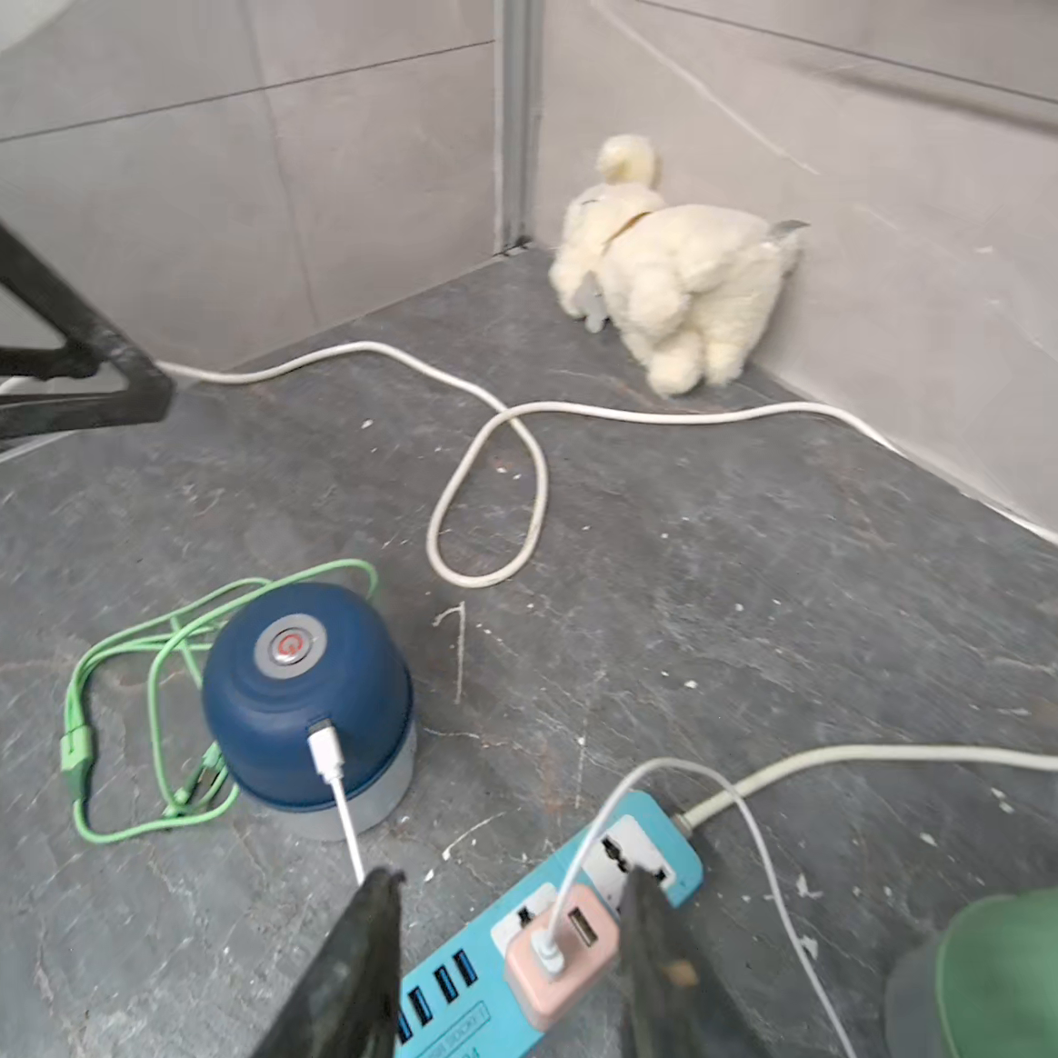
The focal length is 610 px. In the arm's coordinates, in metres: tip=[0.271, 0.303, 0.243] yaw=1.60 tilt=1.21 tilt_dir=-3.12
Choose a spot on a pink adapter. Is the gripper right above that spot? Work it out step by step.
Pink adapter: at (558, 953)
Where the gripper would land: (505, 1052)
Gap right in the picture: about 0.019 m
Gap up in the picture: about 0.022 m
Picture right, in the arm's axes = (cos(yaw), sin(yaw)) = (cos(1.60), sin(1.60)) = (-0.029, 1.000)
Picture up, in the arm's axes = (-sin(yaw), cos(yaw)) = (-1.000, -0.029)
Move = gap right * picture right + gap up * picture up = 0.019 * (-0.029, 1.000) + 0.022 * (-1.000, -0.029) = (-0.023, 0.018) m
Goal = tip + move = (0.271, 0.303) + (-0.023, 0.018) = (0.248, 0.321) m
Distance to move = sqrt((-0.023)^2 + 0.018^2) = 0.029 m
Lined up (within 0.02 m)? 0.029 >= 0.02, so no
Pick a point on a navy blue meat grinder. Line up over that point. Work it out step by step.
Navy blue meat grinder: at (305, 693)
Where the gripper would land: (505, 1052)
Gap right in the picture: about -0.083 m
Gap up in the picture: about 0.099 m
Picture right, in the arm's axes = (cos(yaw), sin(yaw)) = (cos(1.60), sin(1.60)) = (-0.029, 1.000)
Picture up, in the arm's axes = (-sin(yaw), cos(yaw)) = (-1.000, -0.029)
Move = gap right * picture right + gap up * picture up = -0.083 * (-0.029, 1.000) + 0.099 * (-1.000, -0.029) = (-0.097, -0.086) m
Goal = tip + move = (0.271, 0.303) + (-0.097, -0.086) = (0.174, 0.217) m
Distance to move = sqrt((-0.097)^2 + (-0.086)^2) = 0.130 m
Lined up to begin with (within 0.02 m)? 0.130 >= 0.02, so no
